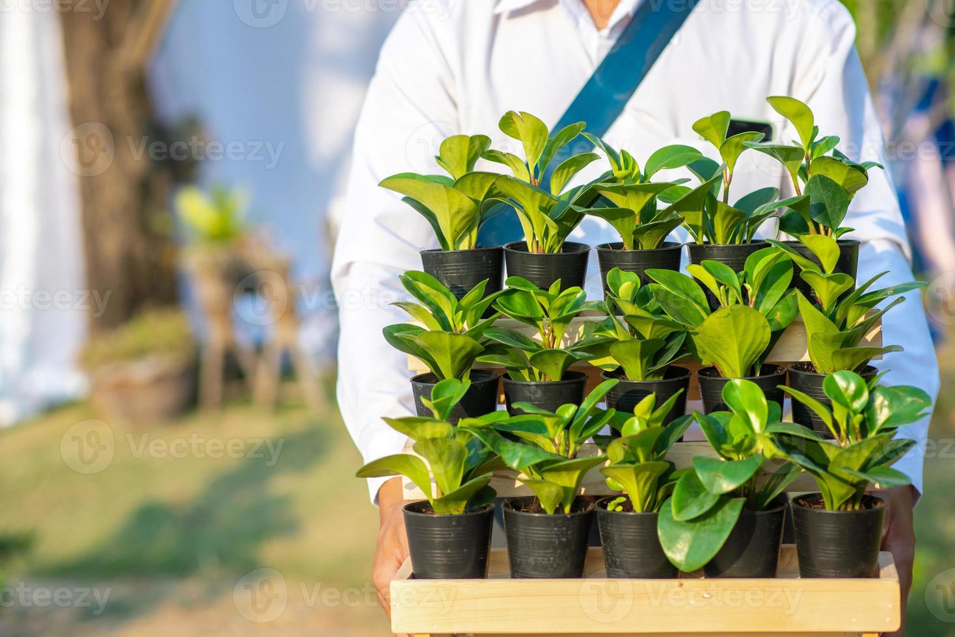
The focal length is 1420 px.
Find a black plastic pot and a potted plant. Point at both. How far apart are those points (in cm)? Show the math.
Black plastic pot: at (838, 538), depth ≈ 134.7 cm
Potted plant: at (848, 471), depth ≈ 129.0 cm
Offset across the image ≈ 7.0 cm
Depth offset = 134.7 - 129.0 = 5.7 cm
Total distance = √(offset across the image² + depth offset²) = √(7.0² + 5.7²) = 9.0 cm
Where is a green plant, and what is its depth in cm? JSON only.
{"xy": [726, 476], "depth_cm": 126.4}
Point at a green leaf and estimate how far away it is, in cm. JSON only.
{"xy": [697, 533], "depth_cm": 130.3}
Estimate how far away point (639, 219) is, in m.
1.52
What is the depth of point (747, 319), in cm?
135.9
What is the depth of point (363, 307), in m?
1.86
